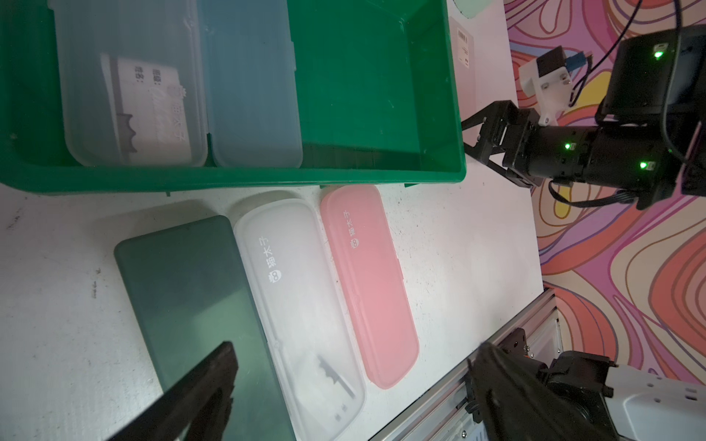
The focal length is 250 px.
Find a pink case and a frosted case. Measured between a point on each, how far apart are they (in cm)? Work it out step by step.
Pink case: pixel (354, 218), depth ≈ 26.4 cm
Frosted case: pixel (278, 232), depth ≈ 21.7 cm
Difference across the image ≈ 6.8 cm
Depth difference = 26.4 - 21.7 = 4.7 cm
Distance = sqrt(difference across the image^2 + depth difference^2) = sqrt(6.8^2 + 4.7^2) = 8.3 cm
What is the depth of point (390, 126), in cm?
32.3
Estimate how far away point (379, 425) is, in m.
0.283
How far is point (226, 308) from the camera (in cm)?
18.3
